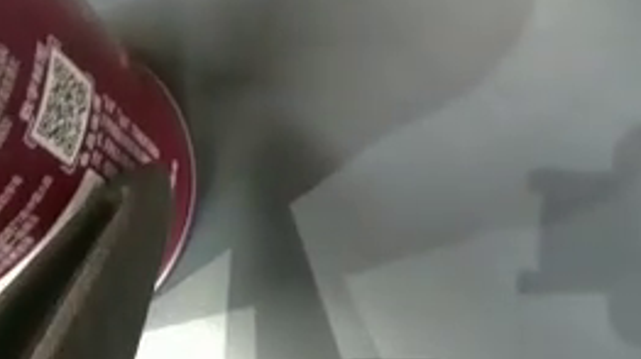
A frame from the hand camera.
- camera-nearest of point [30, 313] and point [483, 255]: point [30, 313]
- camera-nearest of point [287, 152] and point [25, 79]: point [25, 79]
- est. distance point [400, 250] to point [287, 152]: 3.1 cm
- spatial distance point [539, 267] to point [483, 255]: 1.1 cm
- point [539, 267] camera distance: 15.5 cm
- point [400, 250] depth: 15.8 cm
